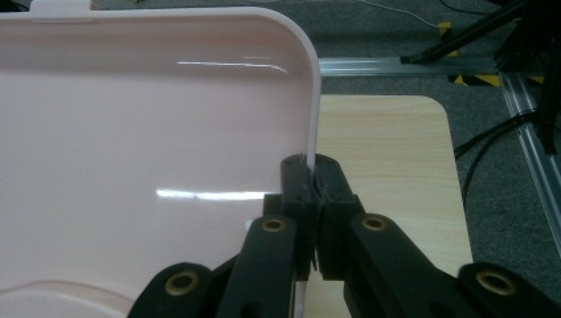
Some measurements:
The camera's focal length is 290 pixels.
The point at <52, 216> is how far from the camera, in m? 0.188 m
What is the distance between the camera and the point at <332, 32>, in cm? 119.8 cm
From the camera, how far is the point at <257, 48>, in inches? 6.1 in
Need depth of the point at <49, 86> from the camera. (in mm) 191 mm
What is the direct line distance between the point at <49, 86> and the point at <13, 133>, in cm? 4.1 cm
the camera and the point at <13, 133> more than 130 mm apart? yes
